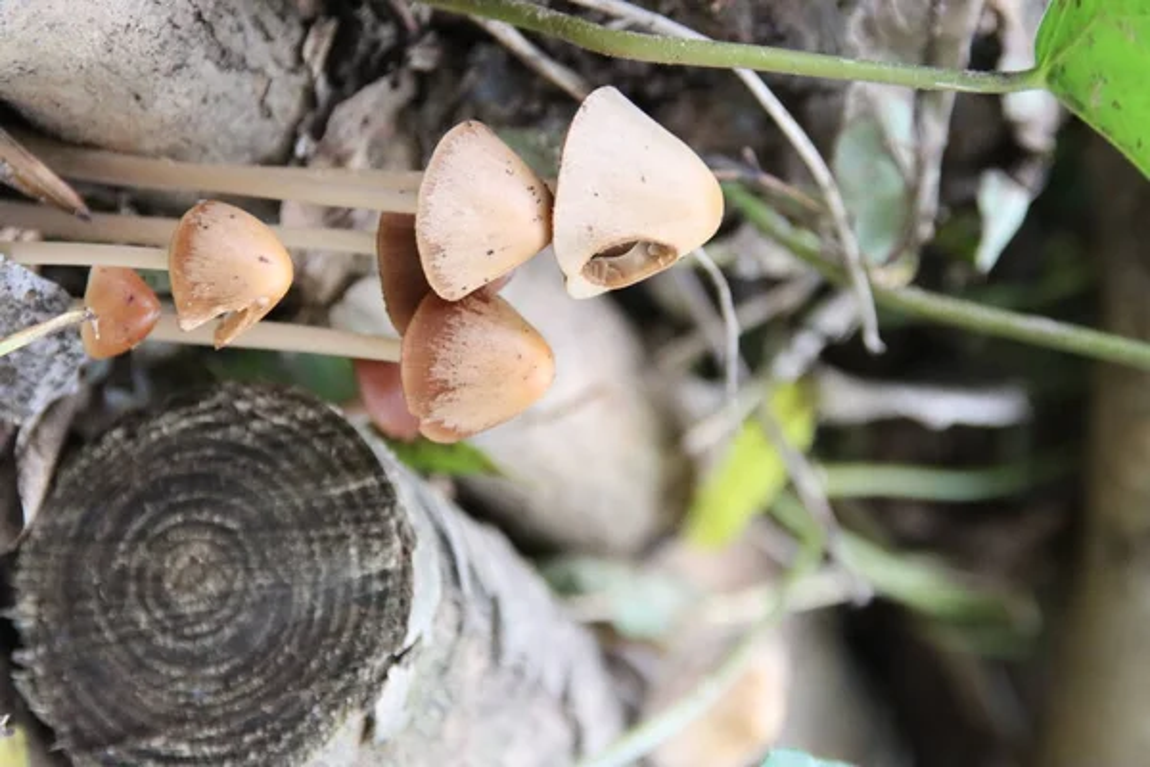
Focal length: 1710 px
[request] Where along the depth axis is the mushroom cluster @ column 449, row 259, counting from the camera (m)? Number only.
[reply] 0.213
[request] what is distance between the mushroom cluster @ column 449, row 259 and the brown mushroom cap with speckles @ column 478, row 211
In m, please. Number only.
[reply] 0.007
[request] Looking at this photo, is the brown mushroom cap with speckles @ column 478, row 211 or pixel column 25, row 524 farther from where the picture was taken?
[reply] pixel column 25, row 524
